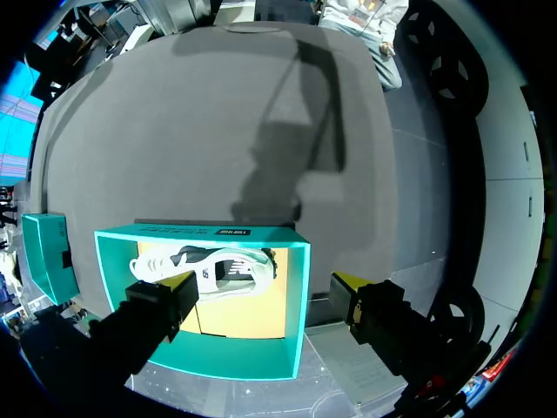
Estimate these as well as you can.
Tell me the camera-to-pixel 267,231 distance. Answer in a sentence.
Looking through the camera, pixel 267,231 is about 0.314 m away.
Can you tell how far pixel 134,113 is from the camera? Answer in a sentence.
Pixel 134,113 sits 0.338 m from the camera.
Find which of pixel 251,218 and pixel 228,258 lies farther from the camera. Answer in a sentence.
Of pixel 251,218 and pixel 228,258, the more remote from the camera is pixel 251,218.
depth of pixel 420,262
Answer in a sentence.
The depth of pixel 420,262 is 1.259 m.
